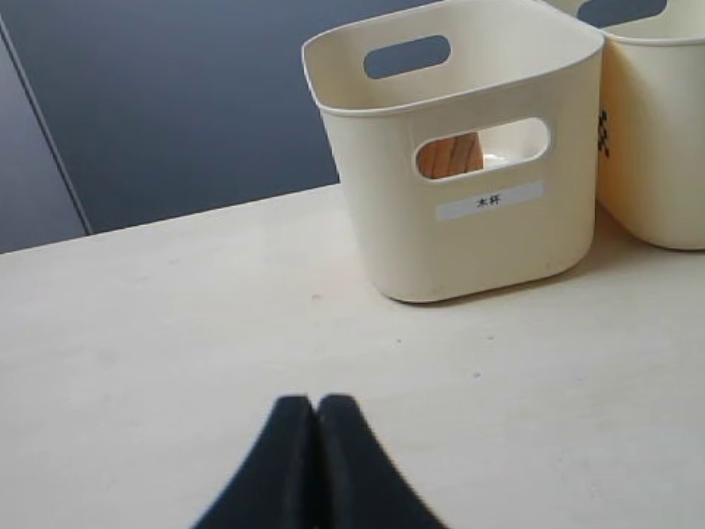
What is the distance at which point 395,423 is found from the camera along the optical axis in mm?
418

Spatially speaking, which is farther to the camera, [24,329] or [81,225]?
[81,225]

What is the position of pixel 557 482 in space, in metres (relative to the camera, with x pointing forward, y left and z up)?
(0.365, -0.100, -0.107)

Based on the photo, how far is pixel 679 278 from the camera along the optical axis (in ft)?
1.632

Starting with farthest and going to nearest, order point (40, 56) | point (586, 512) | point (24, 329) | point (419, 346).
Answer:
point (40, 56)
point (24, 329)
point (419, 346)
point (586, 512)

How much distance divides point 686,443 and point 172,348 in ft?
1.104

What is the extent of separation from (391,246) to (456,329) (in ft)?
0.232

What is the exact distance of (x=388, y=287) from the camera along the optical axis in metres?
0.525

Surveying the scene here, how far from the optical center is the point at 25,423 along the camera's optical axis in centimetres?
48.1

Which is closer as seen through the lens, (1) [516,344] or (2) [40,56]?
(1) [516,344]

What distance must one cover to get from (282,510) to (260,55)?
0.963 meters

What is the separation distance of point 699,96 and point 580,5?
223 millimetres

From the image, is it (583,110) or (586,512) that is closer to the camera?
(586,512)

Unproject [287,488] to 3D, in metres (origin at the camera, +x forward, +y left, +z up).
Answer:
(0.087, 0.008, -0.027)

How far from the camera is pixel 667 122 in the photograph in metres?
0.476

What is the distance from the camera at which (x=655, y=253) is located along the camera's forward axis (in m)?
0.527

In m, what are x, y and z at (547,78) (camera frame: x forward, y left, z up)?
(0.438, -0.115, 0.110)

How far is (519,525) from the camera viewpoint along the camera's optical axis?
34.7 cm

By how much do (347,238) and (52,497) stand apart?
0.315 m

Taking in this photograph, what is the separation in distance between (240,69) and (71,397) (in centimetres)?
61.3

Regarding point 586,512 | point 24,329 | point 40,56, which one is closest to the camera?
point 586,512

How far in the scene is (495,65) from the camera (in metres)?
0.635

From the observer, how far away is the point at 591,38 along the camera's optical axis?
1.582 ft
